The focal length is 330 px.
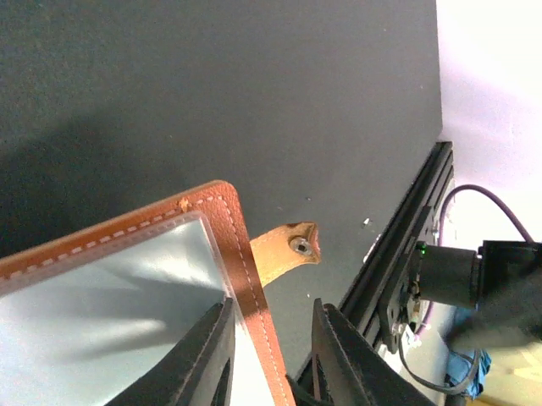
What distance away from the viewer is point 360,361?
61mm

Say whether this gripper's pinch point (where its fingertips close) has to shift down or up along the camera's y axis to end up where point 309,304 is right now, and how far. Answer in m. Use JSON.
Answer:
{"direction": "down", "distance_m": 0.030}

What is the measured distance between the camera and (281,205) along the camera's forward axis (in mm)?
181

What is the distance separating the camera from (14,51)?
83 millimetres

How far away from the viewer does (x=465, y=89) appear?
0.534m

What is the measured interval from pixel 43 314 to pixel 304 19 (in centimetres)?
18.9

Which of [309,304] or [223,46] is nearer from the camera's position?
[223,46]

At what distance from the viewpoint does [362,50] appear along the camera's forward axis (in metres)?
0.258

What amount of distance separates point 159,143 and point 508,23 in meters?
0.566

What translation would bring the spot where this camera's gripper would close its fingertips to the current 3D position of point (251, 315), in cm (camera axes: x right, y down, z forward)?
(-0.7, -0.1, 0.2)

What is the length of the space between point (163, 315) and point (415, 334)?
41.4 centimetres

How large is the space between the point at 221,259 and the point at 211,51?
0.092m

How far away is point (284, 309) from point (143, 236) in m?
0.129

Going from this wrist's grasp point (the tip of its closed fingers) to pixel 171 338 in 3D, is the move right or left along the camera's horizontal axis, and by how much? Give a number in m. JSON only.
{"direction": "left", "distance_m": 0.026}

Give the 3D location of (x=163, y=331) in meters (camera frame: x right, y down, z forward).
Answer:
(-0.027, 0.032, 0.083)

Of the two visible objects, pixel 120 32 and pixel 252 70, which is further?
pixel 252 70

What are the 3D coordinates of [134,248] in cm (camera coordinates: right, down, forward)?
(-3.1, 1.0, 7.5)

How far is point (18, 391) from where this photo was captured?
71 mm

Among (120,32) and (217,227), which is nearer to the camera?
(217,227)

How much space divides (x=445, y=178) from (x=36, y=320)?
57.3cm

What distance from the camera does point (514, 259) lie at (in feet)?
0.979

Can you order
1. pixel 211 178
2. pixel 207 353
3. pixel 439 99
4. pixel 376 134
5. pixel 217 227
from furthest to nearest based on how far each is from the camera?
1. pixel 439 99
2. pixel 376 134
3. pixel 211 178
4. pixel 217 227
5. pixel 207 353

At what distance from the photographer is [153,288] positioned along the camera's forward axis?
7.9cm

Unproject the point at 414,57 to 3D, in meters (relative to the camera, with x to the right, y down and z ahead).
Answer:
(0.163, -0.168, 0.375)

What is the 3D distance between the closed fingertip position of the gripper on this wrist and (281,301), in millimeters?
93

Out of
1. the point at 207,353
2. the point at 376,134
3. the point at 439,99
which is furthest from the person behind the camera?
the point at 439,99

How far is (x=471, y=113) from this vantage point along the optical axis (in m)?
0.547
